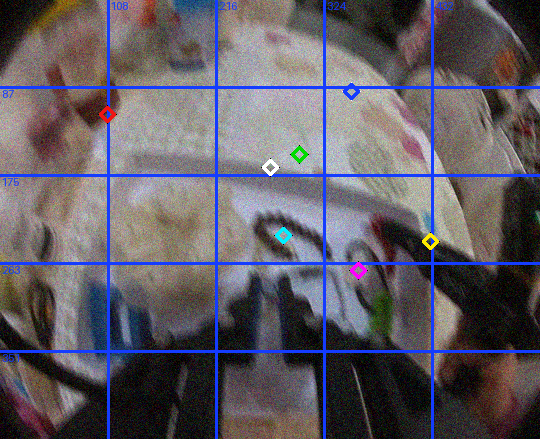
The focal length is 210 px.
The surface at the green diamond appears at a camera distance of 9.8 in.
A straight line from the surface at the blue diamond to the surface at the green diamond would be 11.1 in long.
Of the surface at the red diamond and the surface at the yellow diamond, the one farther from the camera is the surface at the red diamond.
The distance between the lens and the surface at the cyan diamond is 7.8 in.
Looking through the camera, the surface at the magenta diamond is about 7.6 in away.
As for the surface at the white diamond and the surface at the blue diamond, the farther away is the surface at the blue diamond.
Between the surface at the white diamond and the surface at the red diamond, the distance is 11.2 in.
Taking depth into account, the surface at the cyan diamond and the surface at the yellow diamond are 5.5 in apart.
